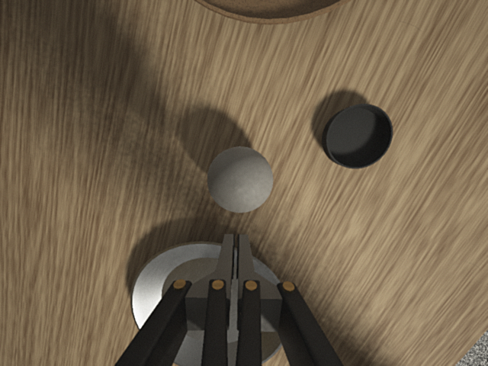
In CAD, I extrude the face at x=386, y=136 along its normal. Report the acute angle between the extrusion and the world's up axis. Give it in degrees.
88

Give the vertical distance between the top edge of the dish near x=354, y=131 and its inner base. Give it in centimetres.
1.2

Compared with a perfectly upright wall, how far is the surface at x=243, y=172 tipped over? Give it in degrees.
65

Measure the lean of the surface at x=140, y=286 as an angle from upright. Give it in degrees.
59

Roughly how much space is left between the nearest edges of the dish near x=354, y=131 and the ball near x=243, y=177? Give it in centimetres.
5.3

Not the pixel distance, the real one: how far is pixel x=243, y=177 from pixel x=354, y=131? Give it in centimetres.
11.6

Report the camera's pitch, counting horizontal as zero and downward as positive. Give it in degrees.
76

